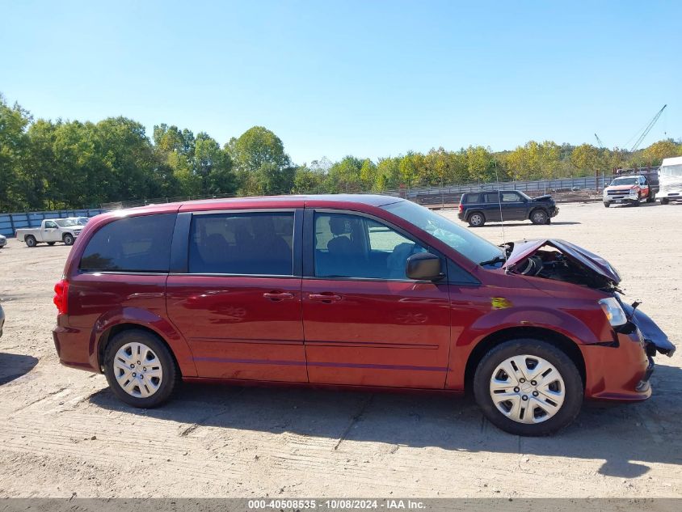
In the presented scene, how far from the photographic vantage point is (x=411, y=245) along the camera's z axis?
377cm

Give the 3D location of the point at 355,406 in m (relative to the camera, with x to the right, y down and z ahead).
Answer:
(0.12, 1.28, 4.19)

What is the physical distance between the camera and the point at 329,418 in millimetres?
3984

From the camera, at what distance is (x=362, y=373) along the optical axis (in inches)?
148

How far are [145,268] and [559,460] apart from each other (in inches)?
139

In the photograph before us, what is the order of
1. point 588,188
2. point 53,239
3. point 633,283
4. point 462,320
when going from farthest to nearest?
point 588,188 > point 53,239 > point 633,283 > point 462,320

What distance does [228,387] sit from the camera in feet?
15.8

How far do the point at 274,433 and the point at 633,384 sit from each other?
2605 mm

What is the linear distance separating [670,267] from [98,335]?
388 inches

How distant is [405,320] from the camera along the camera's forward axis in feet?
11.8

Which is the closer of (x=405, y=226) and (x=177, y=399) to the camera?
(x=405, y=226)

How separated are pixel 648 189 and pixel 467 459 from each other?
3396 centimetres

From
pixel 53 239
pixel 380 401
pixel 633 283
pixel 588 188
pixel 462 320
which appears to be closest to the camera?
pixel 462 320

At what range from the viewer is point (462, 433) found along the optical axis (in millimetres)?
3622

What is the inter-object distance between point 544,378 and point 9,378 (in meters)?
5.40

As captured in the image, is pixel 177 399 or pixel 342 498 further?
pixel 177 399

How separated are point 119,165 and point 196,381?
232 feet

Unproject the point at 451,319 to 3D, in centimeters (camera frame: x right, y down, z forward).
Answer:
(79, 45, 354)

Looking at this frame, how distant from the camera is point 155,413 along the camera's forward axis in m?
4.26

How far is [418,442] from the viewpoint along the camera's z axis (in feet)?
11.6

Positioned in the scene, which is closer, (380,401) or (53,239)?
(380,401)

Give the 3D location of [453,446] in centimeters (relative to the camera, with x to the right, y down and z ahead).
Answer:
(79, 133, 344)

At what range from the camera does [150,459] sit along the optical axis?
137 inches
